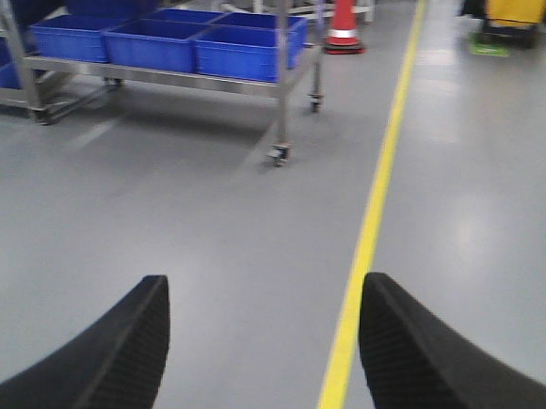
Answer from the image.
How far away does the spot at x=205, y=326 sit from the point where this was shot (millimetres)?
About 1446 millimetres from the camera.
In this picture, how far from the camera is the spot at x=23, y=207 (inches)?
The depth is 78 inches.
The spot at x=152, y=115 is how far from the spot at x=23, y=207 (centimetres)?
Just about 107 centimetres.
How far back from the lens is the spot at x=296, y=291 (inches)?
About 62 inches.
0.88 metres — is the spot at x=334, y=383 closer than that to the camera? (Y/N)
N.
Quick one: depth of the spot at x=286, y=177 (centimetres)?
Somewhere near 221 centimetres.
